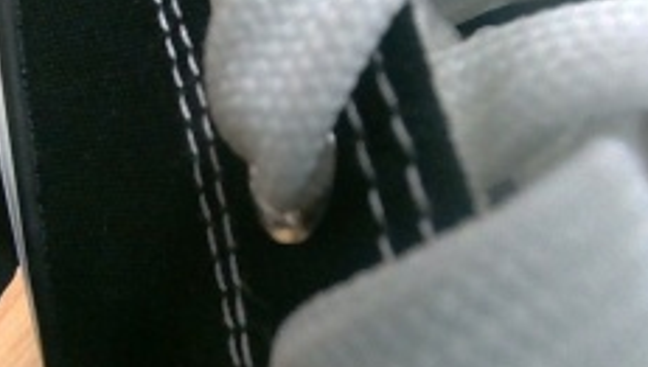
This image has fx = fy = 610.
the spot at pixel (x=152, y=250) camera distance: 2.6 inches.
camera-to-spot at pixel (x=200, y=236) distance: 2.6 inches.
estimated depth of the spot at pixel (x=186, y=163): 2.5 inches.
